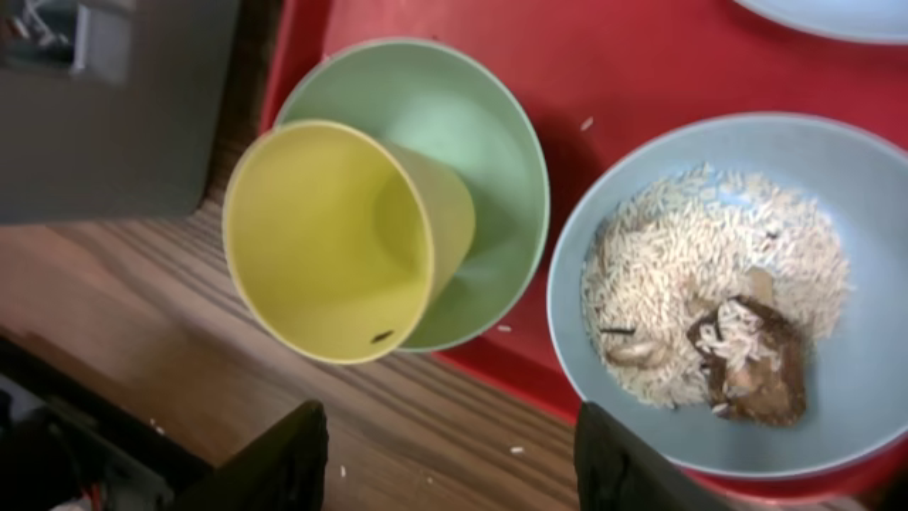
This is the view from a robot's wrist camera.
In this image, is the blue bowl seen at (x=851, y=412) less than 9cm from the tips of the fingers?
No
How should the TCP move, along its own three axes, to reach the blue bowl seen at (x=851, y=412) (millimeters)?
Move 134mm right, 40mm down and 46mm forward.
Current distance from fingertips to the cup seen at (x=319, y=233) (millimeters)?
Around 106mm to the cup seen at (x=319, y=233).
